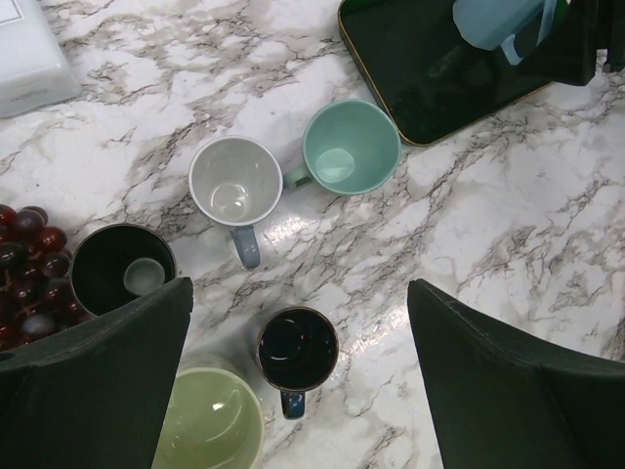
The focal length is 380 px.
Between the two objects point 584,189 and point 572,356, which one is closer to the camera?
point 572,356

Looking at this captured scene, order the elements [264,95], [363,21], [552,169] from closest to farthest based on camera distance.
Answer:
[264,95] < [363,21] < [552,169]

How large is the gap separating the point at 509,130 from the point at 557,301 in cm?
21.4

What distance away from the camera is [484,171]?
17.63 inches

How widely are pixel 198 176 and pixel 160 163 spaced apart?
0.304 ft

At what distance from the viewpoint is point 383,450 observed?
374 mm

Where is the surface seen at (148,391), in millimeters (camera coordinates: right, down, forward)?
(-49, 45, 111)

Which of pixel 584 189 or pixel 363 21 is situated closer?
pixel 363 21

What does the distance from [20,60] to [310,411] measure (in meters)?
0.381

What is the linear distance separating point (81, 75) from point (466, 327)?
395 mm

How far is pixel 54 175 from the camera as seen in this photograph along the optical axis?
0.329 m

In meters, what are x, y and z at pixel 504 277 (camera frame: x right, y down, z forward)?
(0.217, 0.043, 0.436)

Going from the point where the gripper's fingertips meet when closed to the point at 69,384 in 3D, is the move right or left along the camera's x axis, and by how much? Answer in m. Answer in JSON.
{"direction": "left", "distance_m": 0.043}

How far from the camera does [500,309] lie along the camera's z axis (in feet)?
1.407

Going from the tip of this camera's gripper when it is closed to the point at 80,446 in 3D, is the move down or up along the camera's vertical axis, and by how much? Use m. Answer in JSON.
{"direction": "down", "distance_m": 0.025}

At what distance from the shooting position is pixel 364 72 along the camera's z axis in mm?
405

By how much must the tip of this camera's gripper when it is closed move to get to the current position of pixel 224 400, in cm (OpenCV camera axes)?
(-6.9, 11.5, 16.7)

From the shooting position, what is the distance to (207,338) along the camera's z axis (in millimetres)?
345

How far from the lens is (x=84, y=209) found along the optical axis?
0.332 m

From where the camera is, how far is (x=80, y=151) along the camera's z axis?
33.7 centimetres

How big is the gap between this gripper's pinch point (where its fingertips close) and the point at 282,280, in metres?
0.223

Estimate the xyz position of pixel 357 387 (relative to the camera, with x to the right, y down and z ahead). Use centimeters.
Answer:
(4.2, 14.6, 37.5)

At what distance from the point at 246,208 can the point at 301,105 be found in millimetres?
128

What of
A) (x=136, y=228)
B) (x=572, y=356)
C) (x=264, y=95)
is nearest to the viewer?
(x=572, y=356)

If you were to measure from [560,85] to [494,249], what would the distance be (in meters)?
0.250

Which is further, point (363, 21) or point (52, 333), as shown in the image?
point (363, 21)

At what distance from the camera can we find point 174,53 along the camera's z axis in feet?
1.216
